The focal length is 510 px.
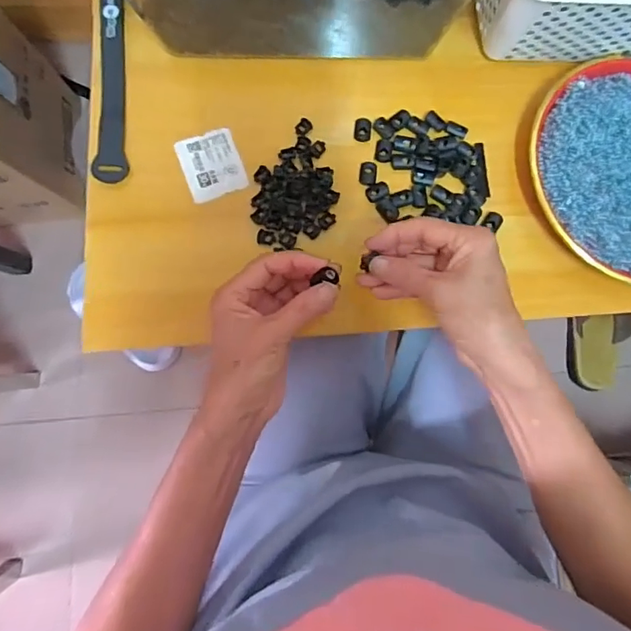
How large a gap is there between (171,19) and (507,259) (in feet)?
1.192

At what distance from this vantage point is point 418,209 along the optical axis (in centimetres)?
43.9

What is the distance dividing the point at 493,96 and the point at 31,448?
92.2 cm

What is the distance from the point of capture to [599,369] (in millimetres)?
930

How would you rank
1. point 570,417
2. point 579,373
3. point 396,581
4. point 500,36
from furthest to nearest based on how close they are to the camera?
point 579,373, point 500,36, point 570,417, point 396,581

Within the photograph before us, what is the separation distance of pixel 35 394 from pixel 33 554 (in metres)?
0.254

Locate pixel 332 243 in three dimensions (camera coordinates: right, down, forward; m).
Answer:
(0.017, -0.066, 0.446)

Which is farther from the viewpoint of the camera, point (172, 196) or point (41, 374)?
point (41, 374)

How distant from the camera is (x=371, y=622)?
0.845 feet

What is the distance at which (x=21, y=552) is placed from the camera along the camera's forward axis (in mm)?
952

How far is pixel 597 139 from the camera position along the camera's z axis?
1.413 ft

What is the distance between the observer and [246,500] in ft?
1.479

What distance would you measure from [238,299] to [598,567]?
283 millimetres

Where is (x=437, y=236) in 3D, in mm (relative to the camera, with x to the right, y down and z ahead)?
(83, -55, 331)

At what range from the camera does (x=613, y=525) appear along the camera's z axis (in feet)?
1.032

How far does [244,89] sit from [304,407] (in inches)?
11.82

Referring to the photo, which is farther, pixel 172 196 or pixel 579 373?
pixel 579 373

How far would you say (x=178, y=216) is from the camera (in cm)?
45.3

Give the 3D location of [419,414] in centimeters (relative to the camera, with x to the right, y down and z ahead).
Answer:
(10.6, 9.4, 51.5)

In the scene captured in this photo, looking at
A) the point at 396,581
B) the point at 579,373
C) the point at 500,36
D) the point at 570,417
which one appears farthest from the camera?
the point at 579,373

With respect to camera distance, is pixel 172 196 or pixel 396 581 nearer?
pixel 396 581

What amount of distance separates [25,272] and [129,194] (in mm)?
605

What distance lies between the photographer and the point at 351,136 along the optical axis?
44.2 centimetres
